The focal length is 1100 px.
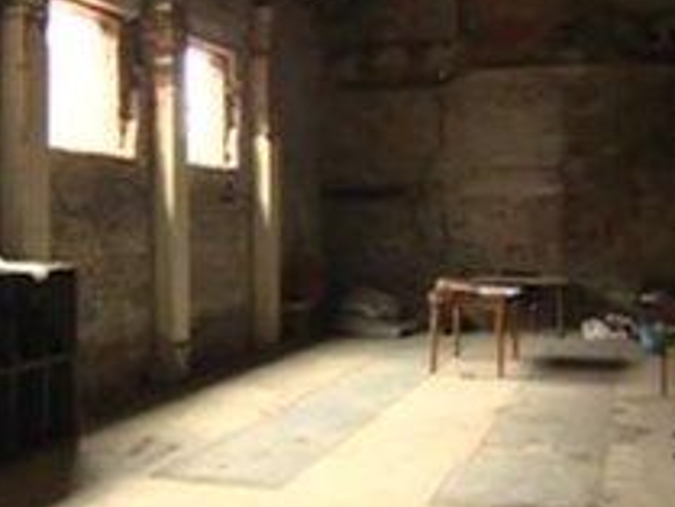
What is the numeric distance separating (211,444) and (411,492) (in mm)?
1521

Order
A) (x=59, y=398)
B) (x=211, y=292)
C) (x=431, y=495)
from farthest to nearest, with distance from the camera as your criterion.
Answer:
1. (x=211, y=292)
2. (x=59, y=398)
3. (x=431, y=495)

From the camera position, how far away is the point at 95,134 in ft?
27.1

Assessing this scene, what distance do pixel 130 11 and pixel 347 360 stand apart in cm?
368

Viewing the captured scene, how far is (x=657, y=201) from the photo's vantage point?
12.3 meters

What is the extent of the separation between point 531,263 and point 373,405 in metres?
5.40

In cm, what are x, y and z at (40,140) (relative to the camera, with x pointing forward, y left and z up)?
(683, 188, 72)

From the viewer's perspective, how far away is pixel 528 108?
12.6 m

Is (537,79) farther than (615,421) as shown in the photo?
Yes

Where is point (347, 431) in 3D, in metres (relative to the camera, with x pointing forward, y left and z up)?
(6.84, -0.05, -1.08)

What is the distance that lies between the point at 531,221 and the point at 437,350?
10.1 ft

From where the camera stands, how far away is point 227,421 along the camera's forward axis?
7.13m

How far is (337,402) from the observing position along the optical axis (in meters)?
7.84

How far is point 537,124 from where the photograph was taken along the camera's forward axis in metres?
12.6

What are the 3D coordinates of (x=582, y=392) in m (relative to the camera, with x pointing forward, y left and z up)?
(8.30, -1.80, -1.01)

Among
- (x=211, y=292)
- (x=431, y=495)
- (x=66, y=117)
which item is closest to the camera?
(x=431, y=495)

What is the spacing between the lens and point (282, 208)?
38.4 feet

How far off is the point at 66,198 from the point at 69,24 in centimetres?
133

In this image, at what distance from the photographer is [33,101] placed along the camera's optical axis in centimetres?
676

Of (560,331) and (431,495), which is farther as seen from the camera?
(560,331)

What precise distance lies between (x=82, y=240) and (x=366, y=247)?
18.9 ft

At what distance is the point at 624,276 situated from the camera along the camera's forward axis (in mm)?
12457
